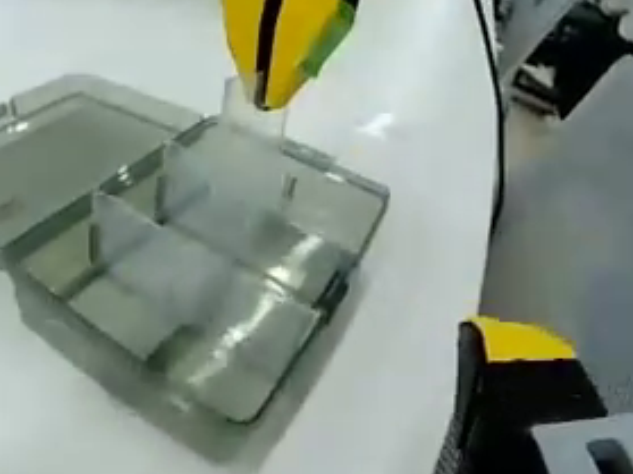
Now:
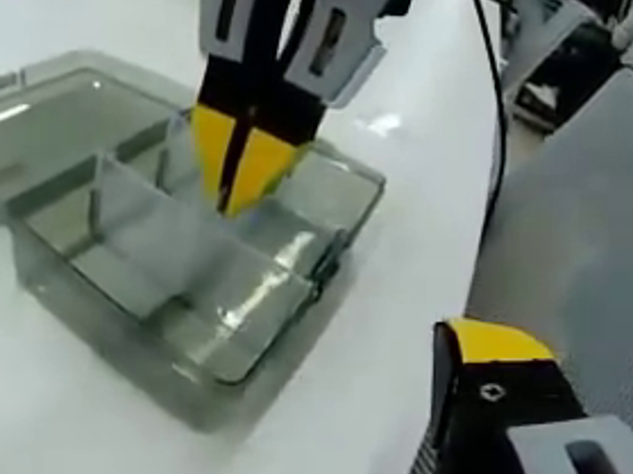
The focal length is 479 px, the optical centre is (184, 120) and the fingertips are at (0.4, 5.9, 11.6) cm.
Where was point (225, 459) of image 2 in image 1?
out of view
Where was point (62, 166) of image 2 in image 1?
[58, 205]
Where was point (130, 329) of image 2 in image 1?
[135, 370]
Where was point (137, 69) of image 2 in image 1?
[130, 90]
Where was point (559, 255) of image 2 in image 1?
[570, 259]
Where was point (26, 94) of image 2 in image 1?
[18, 125]
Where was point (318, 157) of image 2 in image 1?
[318, 173]
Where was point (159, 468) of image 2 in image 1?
out of view
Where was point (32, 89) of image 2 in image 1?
[24, 119]
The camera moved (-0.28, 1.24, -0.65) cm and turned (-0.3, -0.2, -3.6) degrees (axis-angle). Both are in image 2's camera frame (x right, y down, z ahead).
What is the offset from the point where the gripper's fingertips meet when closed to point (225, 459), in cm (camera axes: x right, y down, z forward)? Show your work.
Same point in image 1: out of view, so can't triangulate
Estimated depth ≈ 14.5 cm
Right of the camera ≈ 1.5 cm
Down from the camera ≈ 12.6 cm
From the fingertips = (right, down, depth) − fingertips = (1.5, 12.6, 14.5) − (0.4, 5.9, 11.6) = (1.1, 6.7, 2.9) cm
Is that point where the fingertips would close? no
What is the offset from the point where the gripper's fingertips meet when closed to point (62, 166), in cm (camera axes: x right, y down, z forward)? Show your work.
Same point in image 1: (58, 205)
Lens distortion: too large to triangulate
Estimated depth ≈ 23.6 cm
Right of the camera ≈ -6.2 cm
Down from the camera ≈ 2.4 cm
From the fingertips = (right, down, depth) − fingertips = (-6.2, 2.4, 23.6) − (0.4, 5.9, 11.6) = (-6.6, -3.5, 12.0) cm
Is that point where the fingertips would close? no
